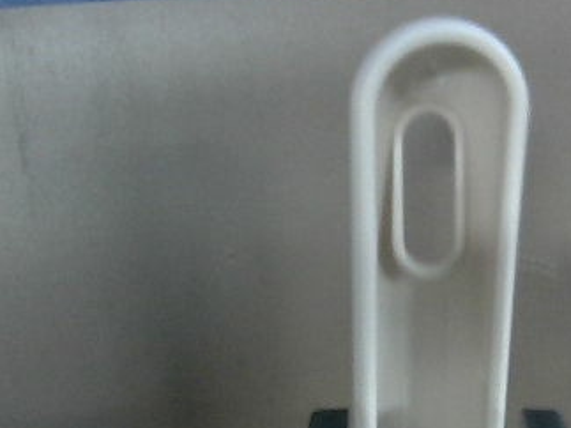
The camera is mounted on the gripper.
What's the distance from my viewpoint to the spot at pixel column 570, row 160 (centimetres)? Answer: Approximately 21.7 cm.
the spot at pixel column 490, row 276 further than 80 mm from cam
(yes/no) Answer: Yes.
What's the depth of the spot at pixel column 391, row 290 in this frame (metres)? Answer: Approximately 0.188 m.
